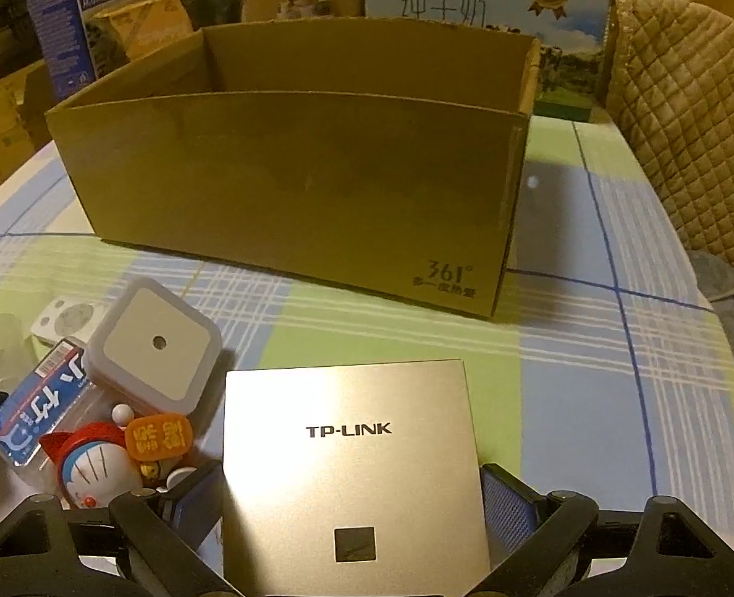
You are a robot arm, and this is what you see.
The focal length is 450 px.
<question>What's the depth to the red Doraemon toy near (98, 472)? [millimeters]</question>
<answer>It's about 161mm away.</answer>
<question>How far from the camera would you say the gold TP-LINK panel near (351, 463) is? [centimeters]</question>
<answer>I'd say 12.8cm.</answer>
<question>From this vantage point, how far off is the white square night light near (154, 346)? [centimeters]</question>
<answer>Roughly 21.4cm.</answer>
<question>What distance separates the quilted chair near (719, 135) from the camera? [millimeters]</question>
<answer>Maybe 509mm.</answer>
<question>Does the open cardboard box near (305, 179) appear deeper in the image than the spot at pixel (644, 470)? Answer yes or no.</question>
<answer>yes</answer>
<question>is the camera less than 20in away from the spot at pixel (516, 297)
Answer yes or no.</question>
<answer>yes</answer>
